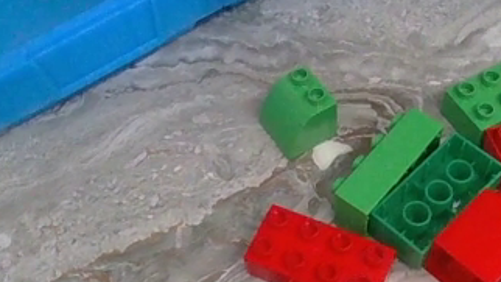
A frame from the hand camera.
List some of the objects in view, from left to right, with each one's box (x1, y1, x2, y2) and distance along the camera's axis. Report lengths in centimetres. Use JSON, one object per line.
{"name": "green toy brick", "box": [260, 67, 338, 159], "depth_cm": 31.5}
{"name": "green toy brick", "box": [335, 109, 443, 235], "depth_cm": 29.6}

